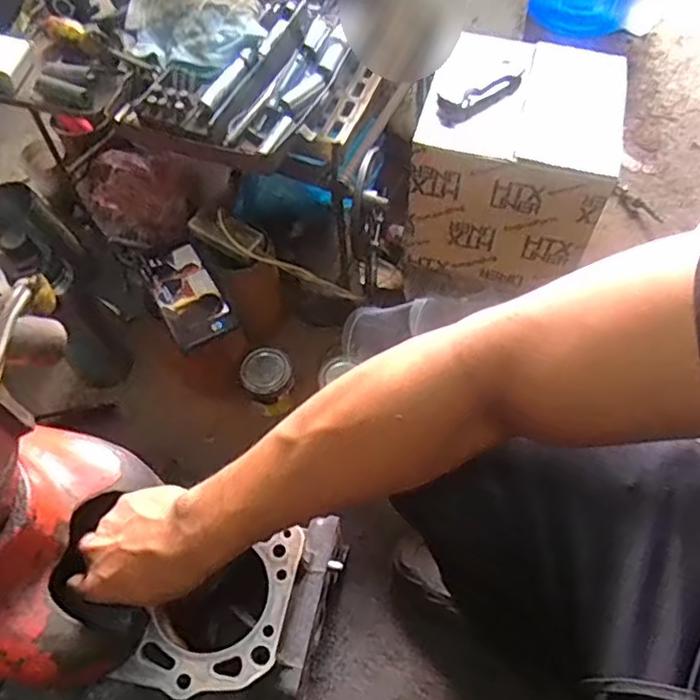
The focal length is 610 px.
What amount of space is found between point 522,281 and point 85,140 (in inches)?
29.19

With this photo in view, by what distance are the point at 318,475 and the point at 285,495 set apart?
0.095 feet

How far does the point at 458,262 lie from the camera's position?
791 mm

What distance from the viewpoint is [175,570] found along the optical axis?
426mm

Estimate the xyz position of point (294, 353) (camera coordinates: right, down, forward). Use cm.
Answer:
(-8.5, 0.7, 97.5)

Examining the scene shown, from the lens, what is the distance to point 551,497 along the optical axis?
41.4 cm

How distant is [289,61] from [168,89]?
144 millimetres

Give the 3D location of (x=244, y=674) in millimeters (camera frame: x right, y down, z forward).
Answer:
(-86, 266, 493)

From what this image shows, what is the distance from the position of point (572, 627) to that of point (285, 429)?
0.244 meters

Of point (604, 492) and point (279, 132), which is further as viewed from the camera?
point (279, 132)

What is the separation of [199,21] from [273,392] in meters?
0.450

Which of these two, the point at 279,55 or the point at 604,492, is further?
the point at 279,55

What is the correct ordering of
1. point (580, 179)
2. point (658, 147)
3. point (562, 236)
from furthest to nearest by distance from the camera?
point (658, 147) > point (562, 236) > point (580, 179)

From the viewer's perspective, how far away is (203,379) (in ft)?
3.100

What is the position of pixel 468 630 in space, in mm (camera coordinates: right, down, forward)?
(137, 324, 683)

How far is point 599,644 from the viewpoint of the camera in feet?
1.321

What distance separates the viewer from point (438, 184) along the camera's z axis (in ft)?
2.275

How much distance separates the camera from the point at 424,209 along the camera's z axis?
0.733m

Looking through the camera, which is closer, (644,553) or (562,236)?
(644,553)

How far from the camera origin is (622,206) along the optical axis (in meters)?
1.071

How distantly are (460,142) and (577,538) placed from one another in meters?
0.434

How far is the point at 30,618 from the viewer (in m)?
0.433

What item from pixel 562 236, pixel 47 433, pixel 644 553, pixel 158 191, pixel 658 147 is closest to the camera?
pixel 644 553
